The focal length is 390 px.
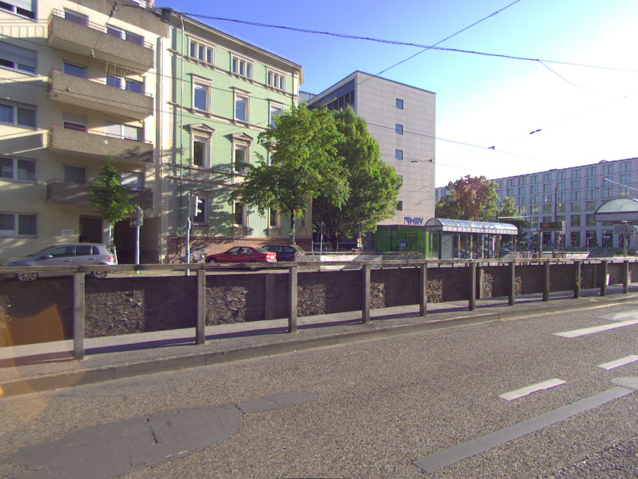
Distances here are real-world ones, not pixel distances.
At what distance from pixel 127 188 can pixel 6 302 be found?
20.4 m

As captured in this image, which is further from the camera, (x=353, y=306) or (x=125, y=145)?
(x=125, y=145)

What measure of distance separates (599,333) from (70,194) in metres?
23.0

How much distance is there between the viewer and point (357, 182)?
37.4 m

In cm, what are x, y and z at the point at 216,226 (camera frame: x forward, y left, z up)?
(2855, 750, 92)

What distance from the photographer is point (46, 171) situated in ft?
69.2

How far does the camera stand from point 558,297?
9780mm

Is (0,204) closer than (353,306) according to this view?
No

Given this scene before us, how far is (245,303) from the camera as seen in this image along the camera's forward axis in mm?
5761

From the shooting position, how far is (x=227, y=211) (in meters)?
29.2

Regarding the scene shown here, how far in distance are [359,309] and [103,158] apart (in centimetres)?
2193

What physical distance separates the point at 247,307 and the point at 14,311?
274 centimetres

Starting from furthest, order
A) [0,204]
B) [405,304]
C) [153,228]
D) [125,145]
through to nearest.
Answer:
[153,228] → [125,145] → [0,204] → [405,304]

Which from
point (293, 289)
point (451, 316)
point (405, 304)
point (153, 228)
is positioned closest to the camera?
point (293, 289)

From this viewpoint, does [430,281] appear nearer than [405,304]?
Yes

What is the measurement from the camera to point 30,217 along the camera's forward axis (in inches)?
823

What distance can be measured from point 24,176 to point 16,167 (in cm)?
52

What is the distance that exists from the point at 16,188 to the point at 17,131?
9.26 ft

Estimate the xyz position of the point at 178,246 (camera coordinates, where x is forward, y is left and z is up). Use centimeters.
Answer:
(2640, 953, -42)

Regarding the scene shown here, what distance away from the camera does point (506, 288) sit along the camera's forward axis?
9127mm

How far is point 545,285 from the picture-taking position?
1008cm

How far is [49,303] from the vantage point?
14.5 feet

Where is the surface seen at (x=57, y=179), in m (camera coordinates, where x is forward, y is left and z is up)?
(21.50, 14.45, 3.16)
